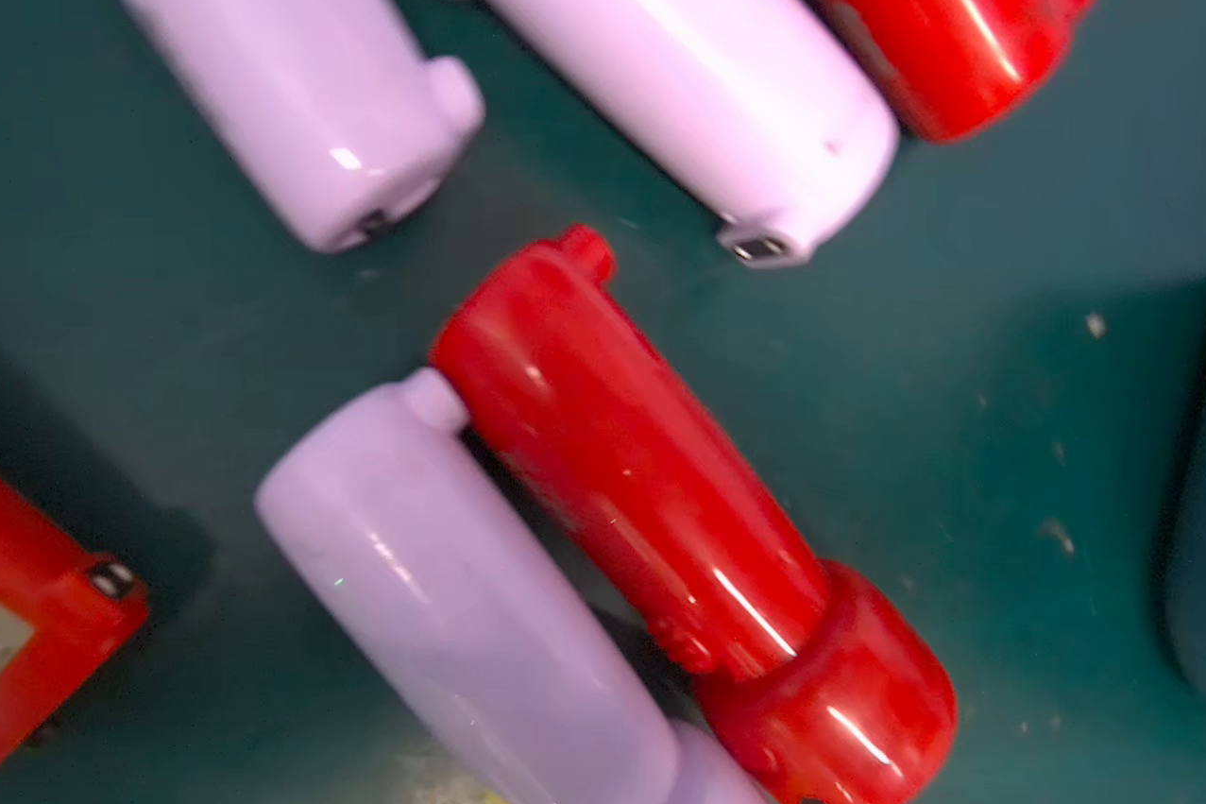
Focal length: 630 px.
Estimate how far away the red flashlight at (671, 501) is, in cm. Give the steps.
Actual size ~ 12.1 cm
Endpoints: (490, 274), (909, 800)
Size in the image = sqrt((909 - 490)**2 + (800 - 274)**2) = 672 px
Depth = focal length * actual size / size in the image = 630 * 12.1 / 672 = 11.3 cm
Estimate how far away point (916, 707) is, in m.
0.120
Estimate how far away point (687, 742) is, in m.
0.120
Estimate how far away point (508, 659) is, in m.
0.106
